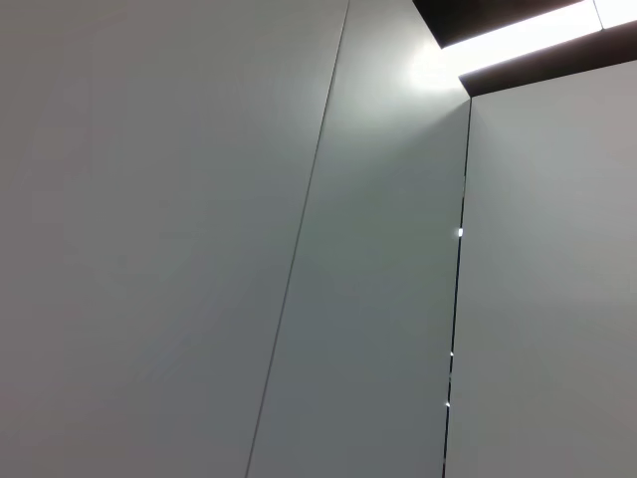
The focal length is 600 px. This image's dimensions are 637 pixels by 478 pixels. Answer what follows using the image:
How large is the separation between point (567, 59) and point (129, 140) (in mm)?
2493

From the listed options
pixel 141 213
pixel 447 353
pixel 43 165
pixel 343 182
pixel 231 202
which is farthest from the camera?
pixel 447 353

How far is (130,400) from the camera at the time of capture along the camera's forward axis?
1.486 feet

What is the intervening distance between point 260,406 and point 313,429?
94 mm

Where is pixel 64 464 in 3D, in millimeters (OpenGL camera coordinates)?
(-164, -148, -405)

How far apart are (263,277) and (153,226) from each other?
14.5 cm

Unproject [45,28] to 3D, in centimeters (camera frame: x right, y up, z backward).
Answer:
(-18.1, 14.5, -41.7)

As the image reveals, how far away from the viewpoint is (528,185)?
1040 millimetres

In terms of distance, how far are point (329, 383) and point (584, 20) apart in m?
2.160

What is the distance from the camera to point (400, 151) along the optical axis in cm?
88.9

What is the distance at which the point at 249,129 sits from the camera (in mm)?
591

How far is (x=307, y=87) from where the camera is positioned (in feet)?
2.238

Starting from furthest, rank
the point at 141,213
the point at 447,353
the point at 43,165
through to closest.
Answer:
the point at 447,353
the point at 141,213
the point at 43,165

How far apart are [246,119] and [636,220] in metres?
0.629

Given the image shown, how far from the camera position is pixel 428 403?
896 mm

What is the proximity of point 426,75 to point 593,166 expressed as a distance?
0.305m

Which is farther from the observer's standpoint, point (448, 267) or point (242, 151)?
point (448, 267)

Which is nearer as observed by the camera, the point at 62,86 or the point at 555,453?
the point at 62,86

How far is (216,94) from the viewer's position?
555 mm

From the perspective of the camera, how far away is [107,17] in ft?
1.510

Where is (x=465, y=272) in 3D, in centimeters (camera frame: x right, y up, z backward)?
(26.2, -5.3, -104.0)

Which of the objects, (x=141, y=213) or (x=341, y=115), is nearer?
(x=141, y=213)

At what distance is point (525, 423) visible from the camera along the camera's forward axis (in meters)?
0.863
